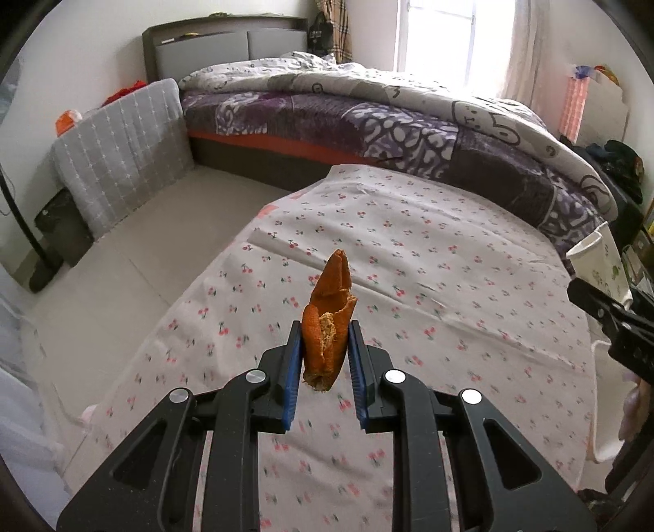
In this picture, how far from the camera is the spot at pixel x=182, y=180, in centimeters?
~104.6 cm.
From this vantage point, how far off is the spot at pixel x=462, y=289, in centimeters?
~31.2 cm.
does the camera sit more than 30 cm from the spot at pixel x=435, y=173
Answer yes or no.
Yes.
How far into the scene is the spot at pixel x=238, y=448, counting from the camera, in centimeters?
~4.6 cm.
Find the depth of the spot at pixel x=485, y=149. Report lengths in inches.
~18.2 in.
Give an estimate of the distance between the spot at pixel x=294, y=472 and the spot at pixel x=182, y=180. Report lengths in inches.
~50.0 in.
